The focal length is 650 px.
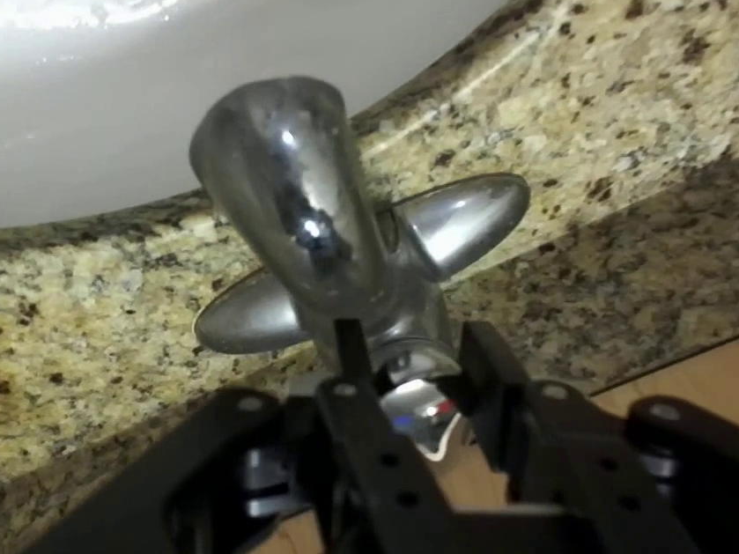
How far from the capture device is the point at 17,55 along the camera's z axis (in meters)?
0.21

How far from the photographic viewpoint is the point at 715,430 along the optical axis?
0.12m

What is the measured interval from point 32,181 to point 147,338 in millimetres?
93

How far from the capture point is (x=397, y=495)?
0.09 meters

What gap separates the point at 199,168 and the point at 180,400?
21.3 centimetres

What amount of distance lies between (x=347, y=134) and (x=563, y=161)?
15.8cm

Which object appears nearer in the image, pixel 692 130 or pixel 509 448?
pixel 509 448

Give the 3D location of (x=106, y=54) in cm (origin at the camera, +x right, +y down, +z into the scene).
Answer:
(-9.4, -8.0, 22.4)

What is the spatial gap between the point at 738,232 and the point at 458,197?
136 millimetres

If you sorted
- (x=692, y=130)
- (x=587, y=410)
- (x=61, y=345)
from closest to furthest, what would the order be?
1. (x=587, y=410)
2. (x=61, y=345)
3. (x=692, y=130)

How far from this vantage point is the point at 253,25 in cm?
23.4

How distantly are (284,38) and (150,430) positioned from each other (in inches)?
8.73

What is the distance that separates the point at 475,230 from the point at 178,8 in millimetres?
153

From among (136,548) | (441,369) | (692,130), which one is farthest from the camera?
(692,130)

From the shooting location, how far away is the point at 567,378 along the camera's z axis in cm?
30.2

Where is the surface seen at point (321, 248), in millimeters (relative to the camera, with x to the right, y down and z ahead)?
(-13, -8, 173)

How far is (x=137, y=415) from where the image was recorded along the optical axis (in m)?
0.34

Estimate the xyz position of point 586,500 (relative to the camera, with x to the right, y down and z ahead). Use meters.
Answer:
(0.030, 0.031, 0.093)

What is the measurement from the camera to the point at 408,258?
26.5 centimetres

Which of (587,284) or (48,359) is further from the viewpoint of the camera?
(587,284)

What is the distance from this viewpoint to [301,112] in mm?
157

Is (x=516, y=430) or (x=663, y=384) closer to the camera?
(x=516, y=430)

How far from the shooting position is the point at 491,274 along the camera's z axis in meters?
0.34
